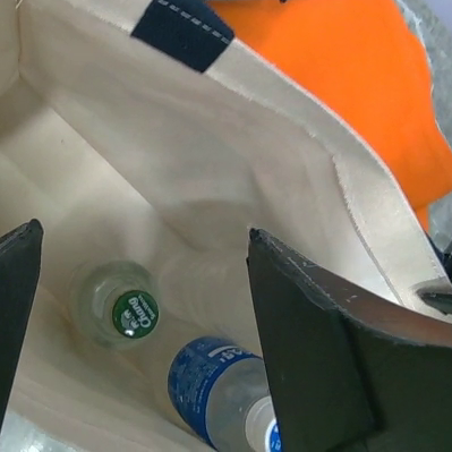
**Question:** Please tell me whether the green cap at (136, 307) or the bag at (23, 83) is farther from the camera.
[A] the green cap
[B] the bag
**Answer:** B

**Question:** Farther one, the Chang-capped bottle at (113, 305) or the orange cloth at (346, 44)?
[A] the Chang-capped bottle
[B] the orange cloth
**Answer:** B

**Question:** Planning a pinch grasp: is the green cap at (136, 307) narrower than the 0.011 metres finger gap?
[A] Yes
[B] No
**Answer:** B

